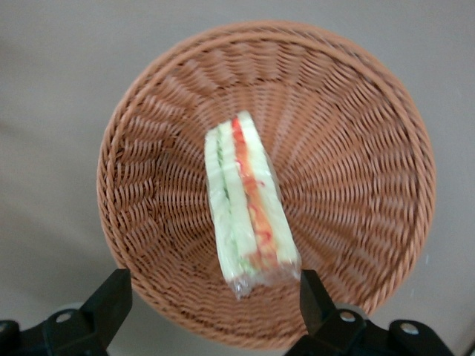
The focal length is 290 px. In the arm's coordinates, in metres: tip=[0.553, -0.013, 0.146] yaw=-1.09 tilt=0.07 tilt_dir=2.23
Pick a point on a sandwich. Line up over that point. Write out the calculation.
Sandwich: at (249, 203)
Where the gripper would land: (222, 259)
Offset right in the image ≈ 0.016 m
Offset up in the image ≈ 0.029 m
Image right, in the arm's axes = (cos(yaw), sin(yaw)) = (cos(-1.09), sin(-1.09)) = (0.462, -0.887)
Image up, in the arm's axes = (-sin(yaw), cos(yaw)) = (0.887, 0.462)
Move = offset right × image right + offset up × image up = 0.016 × (0.462, -0.887) + 0.029 × (0.887, 0.462) = (0.033, -0.001) m
Goal = tip + move = (0.553, -0.013) + (0.033, -0.001) = (0.586, -0.014) m
Distance to move = √(0.033² + (-0.001)²) = 0.033 m
Lined up before moving (within 0.02 m)? 0.033 ≥ 0.02, so no
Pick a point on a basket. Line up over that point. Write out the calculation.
Basket: at (357, 185)
Where the gripper would land: (222, 259)
Offset right in the image ≈ 0.120 m
Offset up in the image ≈ 0.027 m
Image right, in the arm's axes = (cos(yaw), sin(yaw)) = (cos(-1.09), sin(-1.09)) = (0.462, -0.887)
Image up, in the arm's axes = (-sin(yaw), cos(yaw)) = (0.887, 0.462)
Move = offset right × image right + offset up × image up = 0.120 × (0.462, -0.887) + 0.027 × (0.887, 0.462) = (0.079, -0.094) m
Goal = tip + move = (0.553, -0.013) + (0.079, -0.094) = (0.632, -0.107) m
Distance to move = √(0.079² + (-0.094)²) = 0.123 m
Lined up before moving (within 0.02 m)? 0.123 ≥ 0.02, so no
